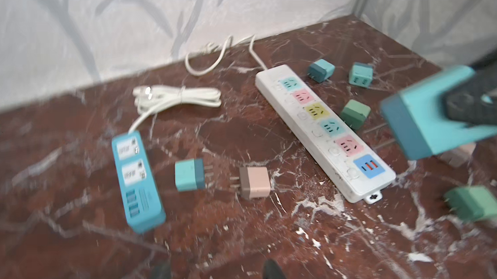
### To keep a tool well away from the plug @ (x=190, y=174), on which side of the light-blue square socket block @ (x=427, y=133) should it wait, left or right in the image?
Right.

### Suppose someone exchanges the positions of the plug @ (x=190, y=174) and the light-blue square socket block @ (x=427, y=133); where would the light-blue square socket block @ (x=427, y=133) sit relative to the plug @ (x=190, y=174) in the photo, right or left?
Left.

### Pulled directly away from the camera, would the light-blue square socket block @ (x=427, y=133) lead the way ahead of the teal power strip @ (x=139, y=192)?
No.

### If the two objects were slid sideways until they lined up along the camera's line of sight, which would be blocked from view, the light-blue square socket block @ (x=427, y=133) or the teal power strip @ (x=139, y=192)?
The teal power strip.

